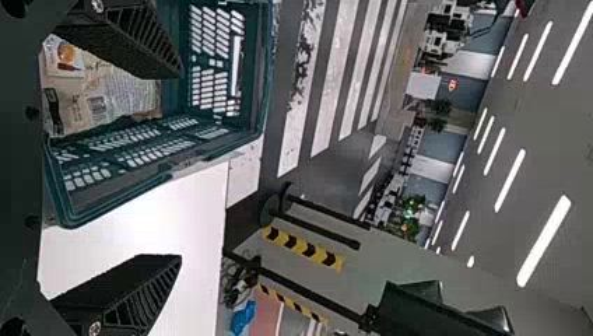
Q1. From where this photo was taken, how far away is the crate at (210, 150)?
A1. The picture puts the crate at (210, 150) at a depth of 0.39 m.

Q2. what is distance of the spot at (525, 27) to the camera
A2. Relative to the camera, the spot at (525, 27) sits at a depth of 9.13 m.

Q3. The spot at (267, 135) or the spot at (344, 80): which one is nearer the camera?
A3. Of the spot at (267, 135) and the spot at (344, 80), the camera is closer to the spot at (267, 135).

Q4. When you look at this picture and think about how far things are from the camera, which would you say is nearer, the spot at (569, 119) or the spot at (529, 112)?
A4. When the spot at (569, 119) and the spot at (529, 112) are compared by distance to the camera, the closer is the spot at (569, 119).

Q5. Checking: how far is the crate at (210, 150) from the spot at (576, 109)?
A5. The estimated distance from the spot at (576, 109) to the crate at (210, 150) is 5.12 m.

